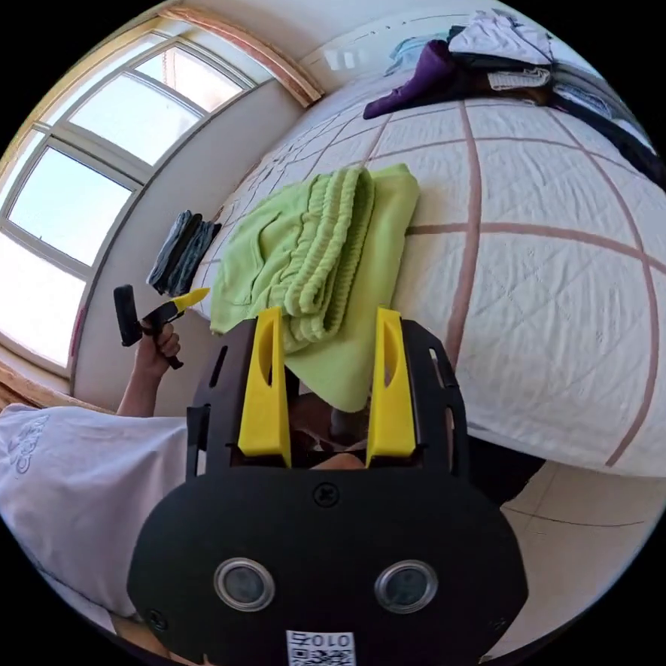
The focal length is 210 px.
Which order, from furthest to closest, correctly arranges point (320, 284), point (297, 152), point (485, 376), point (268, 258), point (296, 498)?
point (297, 152) → point (268, 258) → point (320, 284) → point (485, 376) → point (296, 498)

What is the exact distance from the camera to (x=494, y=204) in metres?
0.141

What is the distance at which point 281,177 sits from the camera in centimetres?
54.6

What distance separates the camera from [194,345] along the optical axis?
1.265m

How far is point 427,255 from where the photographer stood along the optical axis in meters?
0.175

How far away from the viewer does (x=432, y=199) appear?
18.7cm

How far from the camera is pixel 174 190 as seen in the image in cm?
89.5

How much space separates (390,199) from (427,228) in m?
0.047

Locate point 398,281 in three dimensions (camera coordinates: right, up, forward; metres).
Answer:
(0.061, 0.049, 0.188)

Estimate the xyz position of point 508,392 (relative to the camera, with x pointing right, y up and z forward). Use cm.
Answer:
(12.6, -4.2, 11.6)

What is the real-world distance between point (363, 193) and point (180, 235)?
885 millimetres

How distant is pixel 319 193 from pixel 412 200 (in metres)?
0.097

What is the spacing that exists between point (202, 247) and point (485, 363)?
101.4 centimetres

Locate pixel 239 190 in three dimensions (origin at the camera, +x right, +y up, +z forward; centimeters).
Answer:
(-50.2, 77.2, 91.9)

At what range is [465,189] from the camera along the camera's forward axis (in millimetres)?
164

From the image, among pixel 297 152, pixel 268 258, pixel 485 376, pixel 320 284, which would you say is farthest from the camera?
pixel 297 152

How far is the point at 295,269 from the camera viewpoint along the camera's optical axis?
0.203m

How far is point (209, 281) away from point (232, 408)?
0.626 m

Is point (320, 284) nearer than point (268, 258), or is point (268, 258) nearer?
point (320, 284)

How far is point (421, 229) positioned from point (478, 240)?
5.9 centimetres

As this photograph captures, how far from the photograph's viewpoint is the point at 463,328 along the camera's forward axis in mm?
142

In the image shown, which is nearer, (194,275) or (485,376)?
(485,376)

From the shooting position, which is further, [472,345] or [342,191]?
[342,191]
